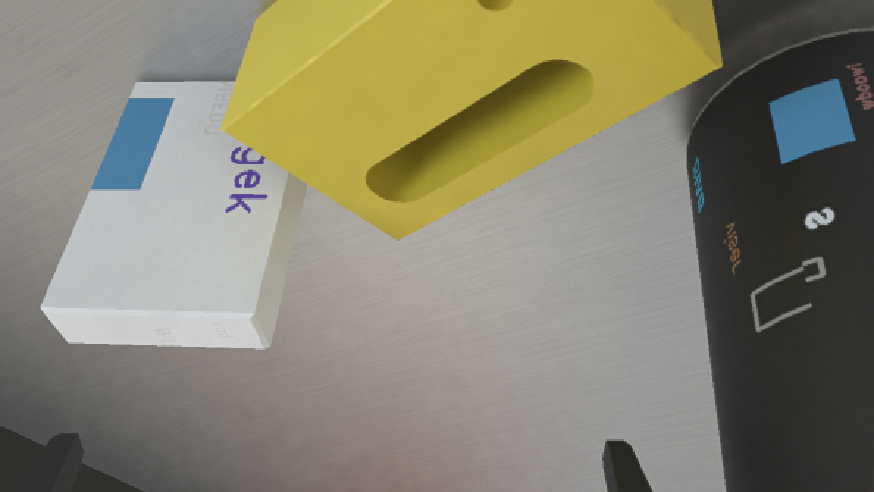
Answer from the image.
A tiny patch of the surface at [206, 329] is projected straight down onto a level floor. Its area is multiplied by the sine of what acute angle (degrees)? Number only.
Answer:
90
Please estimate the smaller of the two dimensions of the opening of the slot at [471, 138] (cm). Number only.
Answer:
1.3
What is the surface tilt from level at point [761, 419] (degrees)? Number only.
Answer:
90
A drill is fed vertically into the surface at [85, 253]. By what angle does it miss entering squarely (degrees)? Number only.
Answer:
90
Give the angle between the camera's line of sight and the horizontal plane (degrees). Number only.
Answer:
35
